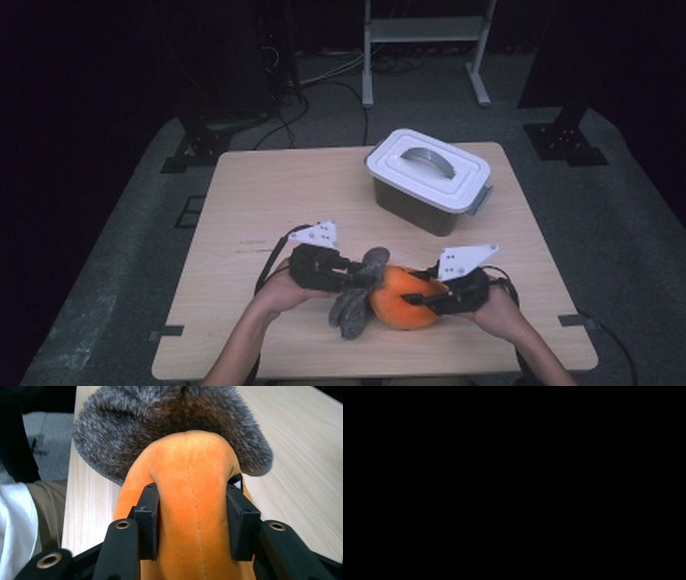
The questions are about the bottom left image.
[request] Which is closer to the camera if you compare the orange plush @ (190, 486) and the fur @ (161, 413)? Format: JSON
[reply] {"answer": "orange plush"}
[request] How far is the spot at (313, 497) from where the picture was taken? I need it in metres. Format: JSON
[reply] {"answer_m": 0.241}
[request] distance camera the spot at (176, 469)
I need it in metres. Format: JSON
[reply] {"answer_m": 0.088}
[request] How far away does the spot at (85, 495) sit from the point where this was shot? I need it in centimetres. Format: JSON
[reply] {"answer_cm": 22.4}
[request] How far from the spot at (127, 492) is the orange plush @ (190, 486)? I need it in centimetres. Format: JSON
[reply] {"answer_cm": 4.5}
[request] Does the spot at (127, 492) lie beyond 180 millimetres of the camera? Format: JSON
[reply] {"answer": false}
